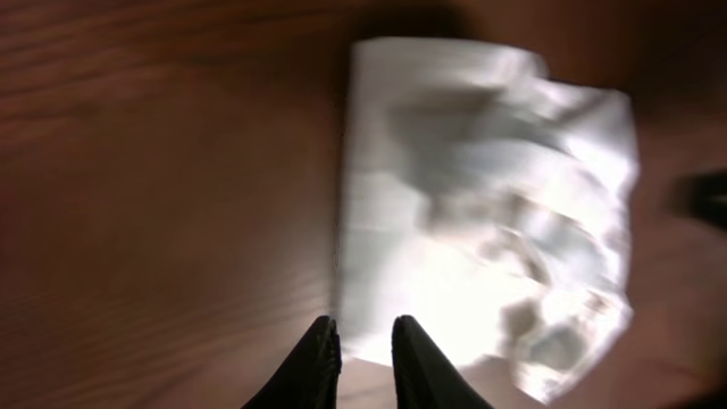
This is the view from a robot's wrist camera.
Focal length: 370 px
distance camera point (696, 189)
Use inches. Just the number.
7.1
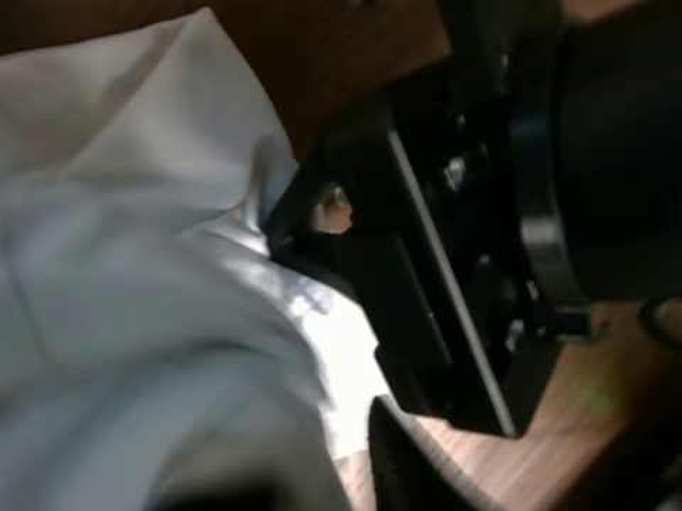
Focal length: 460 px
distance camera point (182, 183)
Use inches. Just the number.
6.0
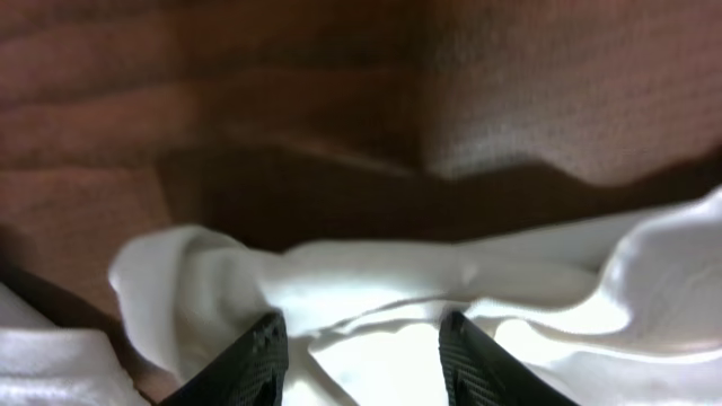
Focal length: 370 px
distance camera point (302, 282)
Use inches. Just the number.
3.8
